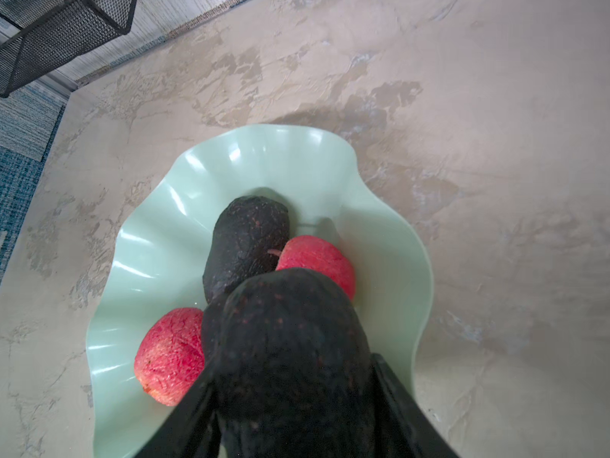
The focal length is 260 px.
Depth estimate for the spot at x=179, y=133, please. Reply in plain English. The z-distance from the camera to the spot at x=179, y=133 is 0.319 m.
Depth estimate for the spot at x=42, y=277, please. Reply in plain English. The z-distance from the camera to the spot at x=42, y=277 is 0.364 m.
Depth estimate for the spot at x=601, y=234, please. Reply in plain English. The z-distance from the camera to the spot at x=601, y=234 is 0.140 m.
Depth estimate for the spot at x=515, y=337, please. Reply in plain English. The z-distance from the camera to the spot at x=515, y=337 is 0.142 m.
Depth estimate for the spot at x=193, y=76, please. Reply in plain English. The z-distance from the camera to the spot at x=193, y=76 is 0.339 m.
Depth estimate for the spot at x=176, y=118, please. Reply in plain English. The z-distance from the camera to the spot at x=176, y=118 is 0.329 m.
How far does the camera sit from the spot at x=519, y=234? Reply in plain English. Measured from the camera, the spot at x=519, y=234 is 0.154 m away.
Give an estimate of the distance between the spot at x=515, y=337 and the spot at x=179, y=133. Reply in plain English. In the real scene, the spot at x=515, y=337 and the spot at x=179, y=133 are separated by 0.364 m, point to point.
